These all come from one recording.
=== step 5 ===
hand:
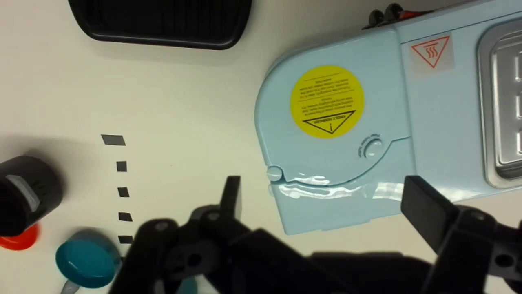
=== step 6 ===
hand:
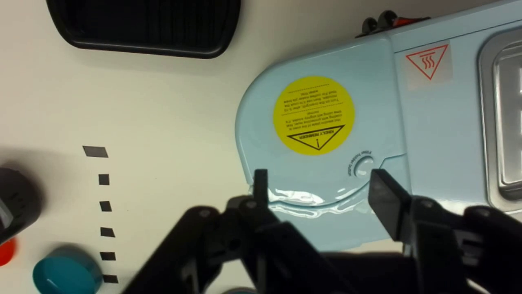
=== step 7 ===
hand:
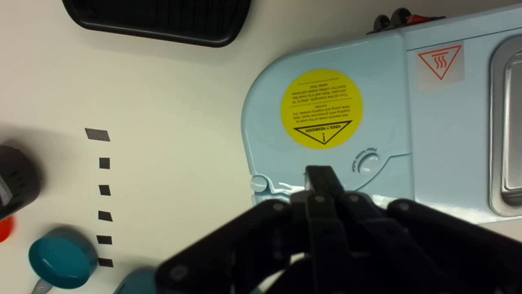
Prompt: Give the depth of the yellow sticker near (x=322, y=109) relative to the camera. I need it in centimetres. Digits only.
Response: 23.8

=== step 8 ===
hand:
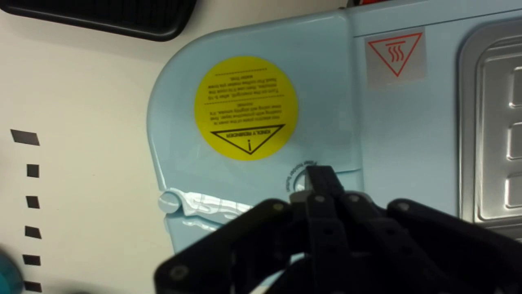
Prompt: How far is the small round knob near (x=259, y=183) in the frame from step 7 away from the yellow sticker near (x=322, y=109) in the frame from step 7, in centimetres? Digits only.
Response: 8.3

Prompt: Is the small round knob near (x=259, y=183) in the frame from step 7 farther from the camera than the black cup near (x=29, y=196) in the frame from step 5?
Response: no

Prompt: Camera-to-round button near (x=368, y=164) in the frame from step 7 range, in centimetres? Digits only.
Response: 24.8

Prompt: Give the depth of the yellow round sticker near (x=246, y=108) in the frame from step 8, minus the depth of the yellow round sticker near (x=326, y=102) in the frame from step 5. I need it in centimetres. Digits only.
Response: -7.9

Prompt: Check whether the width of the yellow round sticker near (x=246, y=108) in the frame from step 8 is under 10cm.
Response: yes

